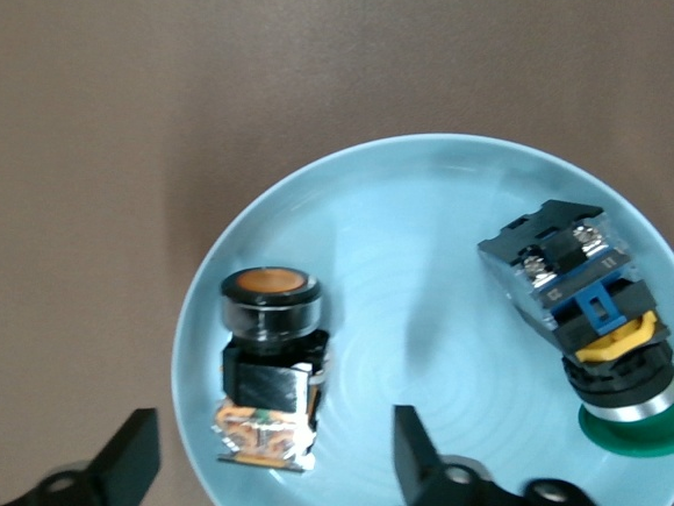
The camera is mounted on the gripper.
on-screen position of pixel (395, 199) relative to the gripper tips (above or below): above
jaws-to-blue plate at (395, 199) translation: right 4.2cm, up 8.0cm, forward 0.2cm
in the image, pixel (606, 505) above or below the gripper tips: below
